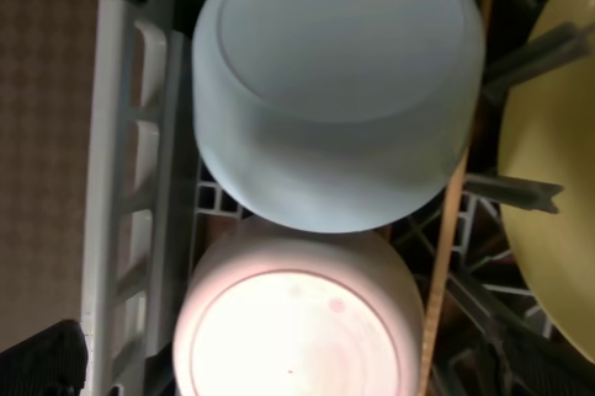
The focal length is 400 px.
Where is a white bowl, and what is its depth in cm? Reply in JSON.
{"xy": [298, 332], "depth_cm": 15.1}
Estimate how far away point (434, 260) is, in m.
0.21
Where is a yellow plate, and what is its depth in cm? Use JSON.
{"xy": [586, 140], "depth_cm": 17.6}
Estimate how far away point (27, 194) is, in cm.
26.7
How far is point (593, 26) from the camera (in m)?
0.17
